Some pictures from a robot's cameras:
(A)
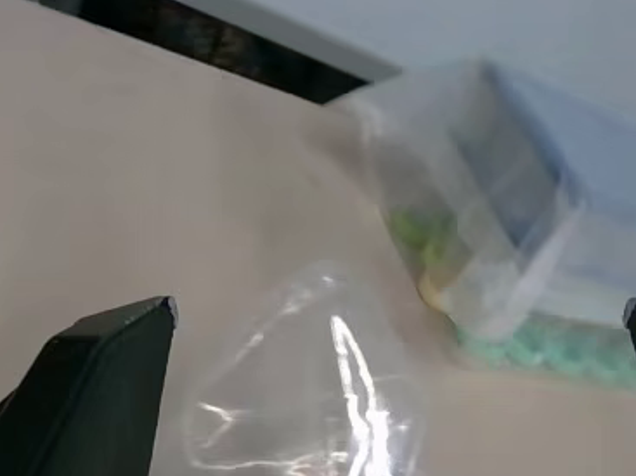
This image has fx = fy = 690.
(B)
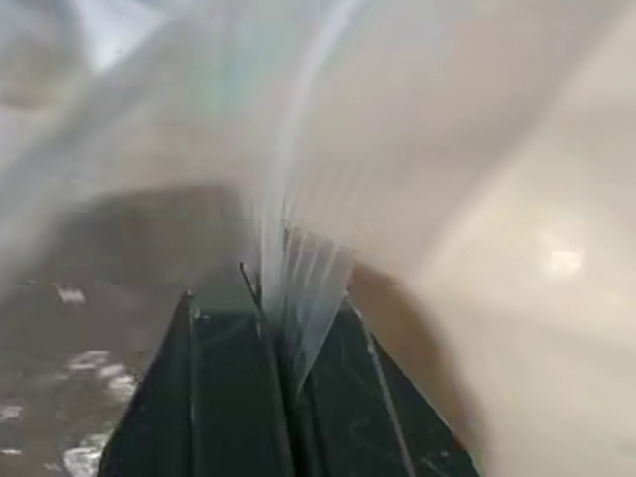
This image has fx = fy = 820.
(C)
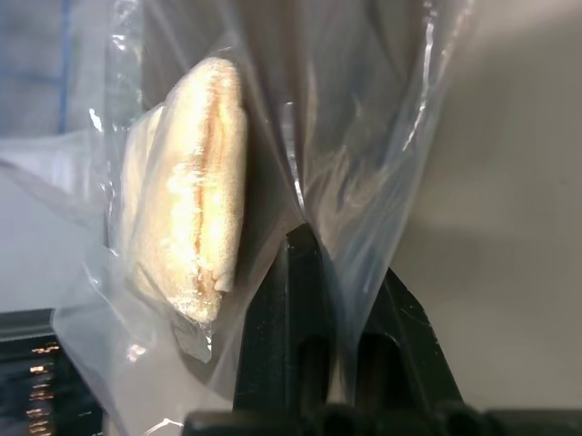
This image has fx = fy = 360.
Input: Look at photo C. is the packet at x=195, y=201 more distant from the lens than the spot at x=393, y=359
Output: Yep.
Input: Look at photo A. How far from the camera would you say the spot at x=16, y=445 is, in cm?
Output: Depth: 6 centimeters.
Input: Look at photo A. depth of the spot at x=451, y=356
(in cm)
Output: 37 centimeters or so.
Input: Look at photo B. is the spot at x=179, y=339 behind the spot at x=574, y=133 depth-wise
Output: Nope.
